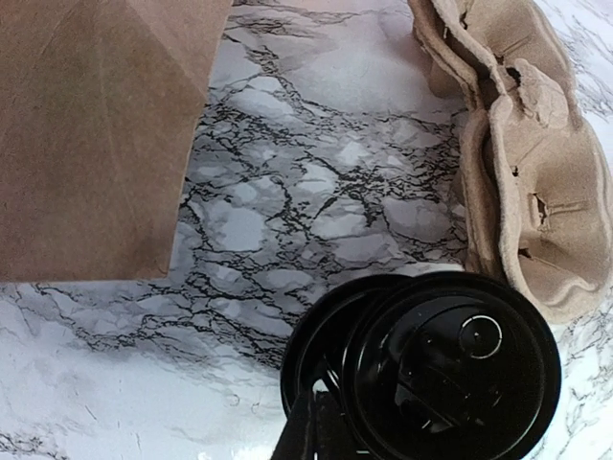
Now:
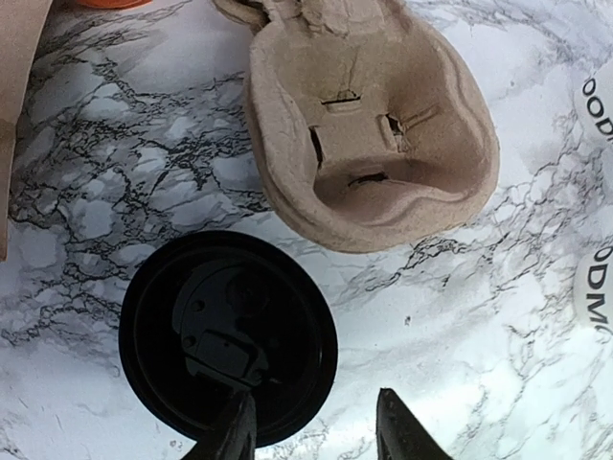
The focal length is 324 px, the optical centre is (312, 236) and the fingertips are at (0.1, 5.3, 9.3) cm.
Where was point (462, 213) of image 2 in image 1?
[595, 302]
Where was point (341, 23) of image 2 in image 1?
[546, 114]
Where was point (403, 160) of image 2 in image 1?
[539, 238]
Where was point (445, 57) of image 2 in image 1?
[598, 161]
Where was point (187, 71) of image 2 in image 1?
[360, 93]
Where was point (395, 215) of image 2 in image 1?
[561, 298]
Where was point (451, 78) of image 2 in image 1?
[600, 183]
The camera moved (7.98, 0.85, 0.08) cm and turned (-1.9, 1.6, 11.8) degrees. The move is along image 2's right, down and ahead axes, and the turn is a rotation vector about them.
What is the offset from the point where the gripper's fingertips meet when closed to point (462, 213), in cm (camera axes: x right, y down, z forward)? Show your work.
Same point in image 1: (595, 302)
Lens distortion: too large to triangulate
Estimated depth ≈ 11.9 cm
Right of the camera ≈ 5.9 cm
Down from the camera ≈ -0.9 cm
From the fingertips = (right, down, depth) − fingertips = (5.9, -0.9, 11.9) − (0.1, 5.3, 9.3) = (5.8, -6.2, 2.6) cm
If I closed now, would that point be between the fingertips? no
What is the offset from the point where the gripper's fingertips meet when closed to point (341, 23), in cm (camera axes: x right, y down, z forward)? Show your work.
Same point in image 1: (546, 114)
Lens distortion: too large to triangulate
Estimated depth ≈ 11.6 cm
Right of the camera ≈ 1.2 cm
Down from the camera ≈ -9.0 cm
From the fingertips = (right, down, depth) − fingertips = (1.2, -9.0, 11.6) − (0.1, 5.3, 9.3) = (1.1, -14.3, 2.3) cm
If I closed now, would that point be between the fingertips? no
